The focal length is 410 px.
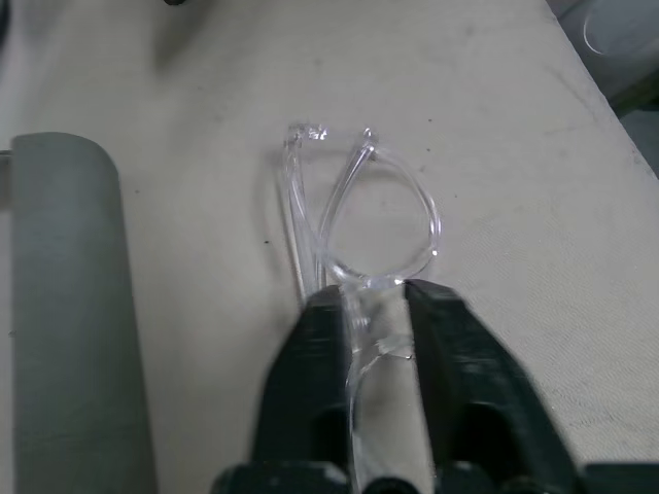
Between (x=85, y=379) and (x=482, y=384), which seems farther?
(x=85, y=379)

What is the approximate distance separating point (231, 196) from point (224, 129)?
2.8 centimetres

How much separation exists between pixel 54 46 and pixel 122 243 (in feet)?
0.348

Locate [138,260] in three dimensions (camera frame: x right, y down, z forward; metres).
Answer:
(-0.061, 0.004, 0.128)

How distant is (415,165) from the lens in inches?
5.48

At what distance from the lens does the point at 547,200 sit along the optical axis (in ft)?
0.436

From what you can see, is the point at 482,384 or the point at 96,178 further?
the point at 96,178

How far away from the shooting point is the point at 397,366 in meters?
0.112

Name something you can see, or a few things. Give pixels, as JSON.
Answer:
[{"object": "glasses", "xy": [360, 222]}]

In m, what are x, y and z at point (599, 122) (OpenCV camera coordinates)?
(0.095, -0.045, 0.141)

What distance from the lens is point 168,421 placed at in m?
0.110

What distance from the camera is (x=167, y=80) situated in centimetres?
15.5

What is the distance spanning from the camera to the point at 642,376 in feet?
0.372

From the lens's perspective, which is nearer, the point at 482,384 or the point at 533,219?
the point at 482,384

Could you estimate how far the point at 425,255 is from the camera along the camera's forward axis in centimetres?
12.8

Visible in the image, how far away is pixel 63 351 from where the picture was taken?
0.314 feet

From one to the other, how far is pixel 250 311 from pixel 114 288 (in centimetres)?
3.8

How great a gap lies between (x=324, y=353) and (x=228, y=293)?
0.060 m
